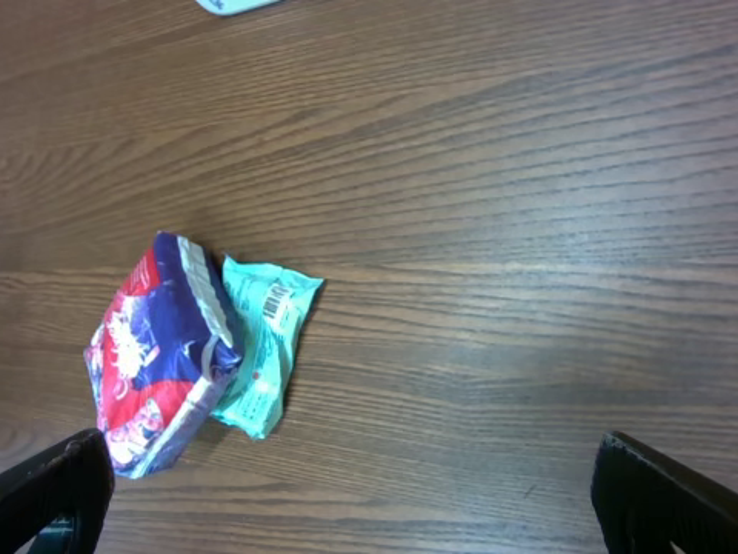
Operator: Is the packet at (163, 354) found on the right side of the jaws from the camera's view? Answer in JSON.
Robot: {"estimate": false}
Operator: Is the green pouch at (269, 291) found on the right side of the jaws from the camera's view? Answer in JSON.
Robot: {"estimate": false}
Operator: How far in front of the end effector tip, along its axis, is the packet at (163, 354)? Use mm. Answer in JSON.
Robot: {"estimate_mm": 187}
